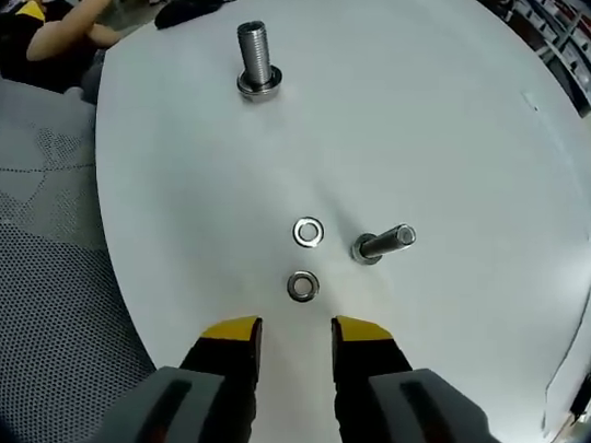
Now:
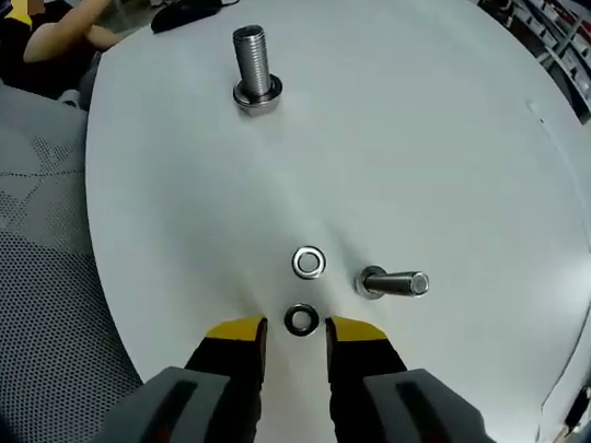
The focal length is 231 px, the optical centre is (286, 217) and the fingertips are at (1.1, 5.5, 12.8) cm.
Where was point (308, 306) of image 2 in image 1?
[309, 273]
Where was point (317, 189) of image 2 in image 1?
[315, 167]
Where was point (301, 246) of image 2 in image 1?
[301, 217]
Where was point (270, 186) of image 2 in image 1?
[272, 165]
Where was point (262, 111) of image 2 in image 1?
[263, 98]
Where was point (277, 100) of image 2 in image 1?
[277, 88]
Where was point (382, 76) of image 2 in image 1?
[376, 64]
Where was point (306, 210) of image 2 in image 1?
[305, 185]
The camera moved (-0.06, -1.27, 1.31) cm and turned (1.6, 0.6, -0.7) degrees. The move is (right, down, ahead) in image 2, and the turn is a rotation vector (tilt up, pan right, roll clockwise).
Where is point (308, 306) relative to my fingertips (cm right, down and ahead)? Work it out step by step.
Same point in image 1: (309, 273)
Lens distortion: too large to triangulate
Depth ≈ 12.6 cm
Right of the camera ≈ 1.3 cm
Down from the camera ≈ 5.2 cm
Offset = (right, down, depth) - fingertips = (1.3, 5.2, 12.6) - (1.1, 5.5, 12.8) = (0.2, -0.3, -0.2) cm
Is that point where the fingertips would close? yes
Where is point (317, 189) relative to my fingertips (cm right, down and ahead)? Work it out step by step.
Same point in image 1: (315, 167)
Lens distortion: too large to triangulate
Depth ≈ 14.5 cm
Right of the camera = (x - centre x) × depth / focal length = (317 - 286) × 14.5 / 231 = 1.9 cm
Down from the camera = (y - centre y) × depth / focal length = (189 - 217) × 14.5 / 231 = -1.8 cm
Offset = (right, down, depth) - fingertips = (1.9, -1.8, 14.5) - (1.1, 5.5, 12.8) = (0.8, -7.3, 1.7) cm
Is that point where the fingertips would close? no
